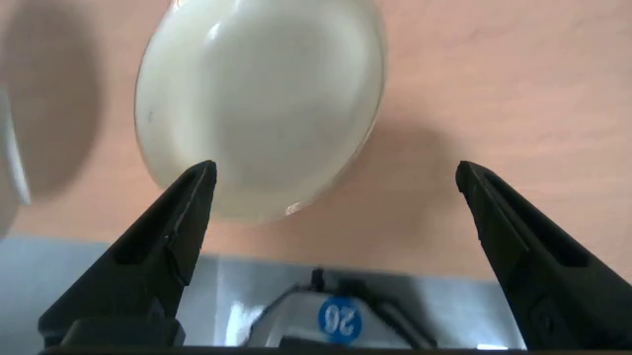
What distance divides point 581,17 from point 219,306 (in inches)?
43.68

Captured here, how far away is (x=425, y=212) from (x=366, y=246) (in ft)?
0.116

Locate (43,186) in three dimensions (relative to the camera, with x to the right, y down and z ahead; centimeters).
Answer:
(-21.7, 0.9, 25.8)

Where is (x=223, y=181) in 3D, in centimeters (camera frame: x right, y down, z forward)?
(-5.4, 0.3, 19.7)

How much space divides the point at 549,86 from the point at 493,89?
0.025 meters

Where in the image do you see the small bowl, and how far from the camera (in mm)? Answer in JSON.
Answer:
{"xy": [263, 99], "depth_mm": 192}

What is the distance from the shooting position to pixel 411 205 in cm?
16.8

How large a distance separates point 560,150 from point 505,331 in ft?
2.757

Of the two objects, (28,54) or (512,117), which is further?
(28,54)

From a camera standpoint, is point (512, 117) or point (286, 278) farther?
point (286, 278)

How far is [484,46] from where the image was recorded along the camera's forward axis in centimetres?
16.6

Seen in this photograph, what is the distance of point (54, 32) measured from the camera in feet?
0.834

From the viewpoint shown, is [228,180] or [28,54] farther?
[28,54]

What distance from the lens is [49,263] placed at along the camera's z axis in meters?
0.585

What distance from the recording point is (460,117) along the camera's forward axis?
0.166 meters

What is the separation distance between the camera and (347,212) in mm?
179

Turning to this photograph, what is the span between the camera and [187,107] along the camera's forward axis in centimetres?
20.0

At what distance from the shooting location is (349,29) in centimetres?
17.3
